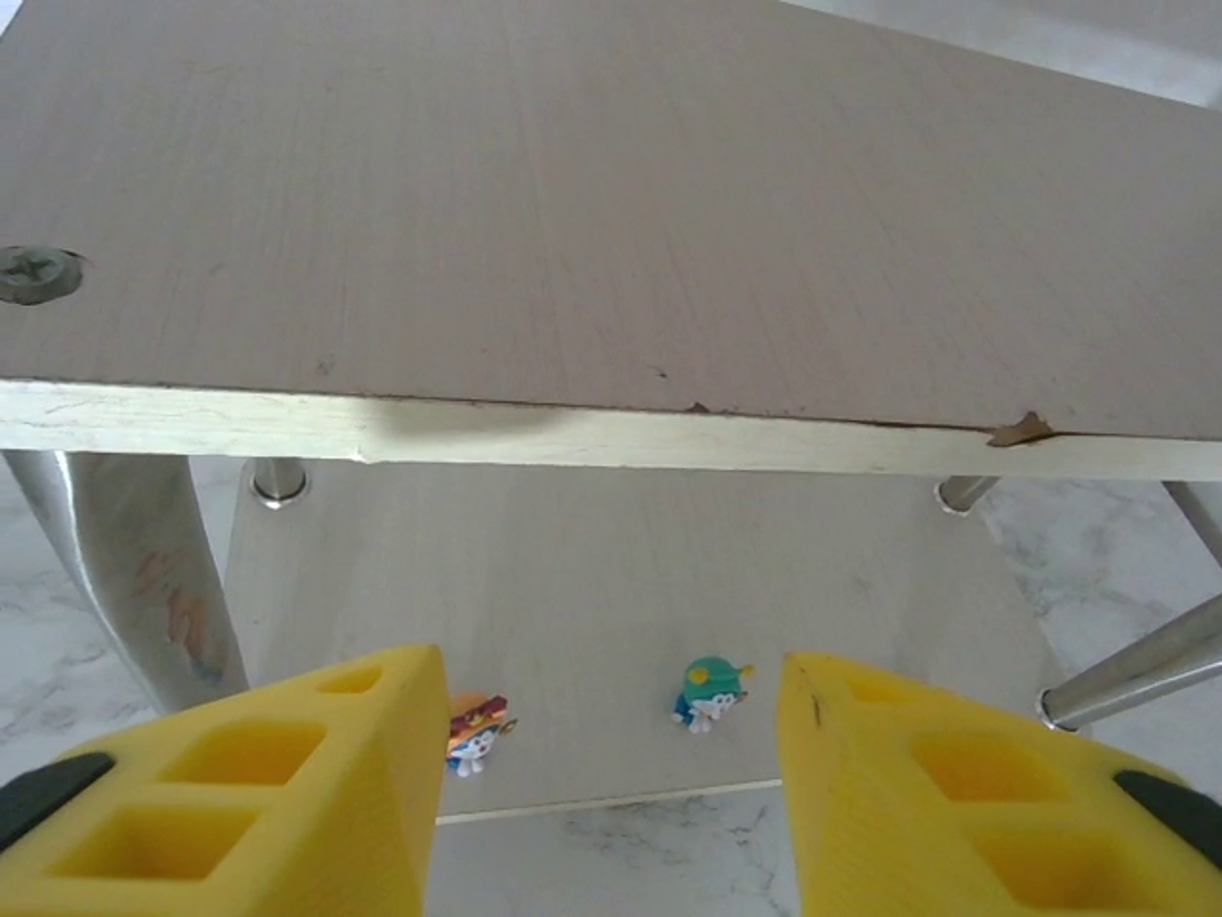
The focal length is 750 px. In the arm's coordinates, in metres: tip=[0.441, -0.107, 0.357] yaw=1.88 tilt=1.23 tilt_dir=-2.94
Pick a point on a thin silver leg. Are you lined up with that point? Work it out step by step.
Thin silver leg: pixel (117, 514)
Spot straight below the gripper: (615, 688)
Offset right in the image ≈ -0.084 m
Offset up in the image ≈ 0.040 m
Image right, in the arm's axes = (cos(yaw), sin(yaw)) = (cos(1.88), sin(1.88)) = (-0.304, 0.953)
Image up, in the arm's axes = (-sin(yaw), cos(yaw)) = (-0.953, -0.304)
Move = offset right × image right + offset up × image up = -0.084 × (-0.304, 0.953) + 0.040 × (-0.953, -0.304) = (-0.013, -0.092) m
New position = tip + move = (0.441, -0.107) + (-0.013, -0.092) = (0.428, -0.199) m
Length of the move = √((-0.013)² + (-0.092)²) = 0.093 m
Lined up (within 0.02 m)? 0.093 ≥ 0.02, so no
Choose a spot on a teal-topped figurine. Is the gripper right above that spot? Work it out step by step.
Teal-topped figurine: pixel (711, 692)
Spot straight below the gripper: (615, 688)
Offset right in the image ≈ 0.118 m
Offset up in the image ≈ 0.108 m
Image right, in the arm's axes = (cos(yaw), sin(yaw)) = (cos(1.88), sin(1.88)) = (-0.304, 0.953)
Image up, in the arm's axes = (-sin(yaw), cos(yaw)) = (-0.953, -0.304)
Move = offset right × image right + offset up × image up = 0.118 × (-0.304, 0.953) + 0.108 × (-0.953, -0.304) = (-0.139, 0.080) m
New position = tip + move = (0.441, -0.107) + (-0.139, 0.080) = (0.302, -0.027) m
Length of the move = √((-0.139)² + 0.080²) = 0.160 m
Lined up (within 0.02 m)? 0.160 ≥ 0.02, so no
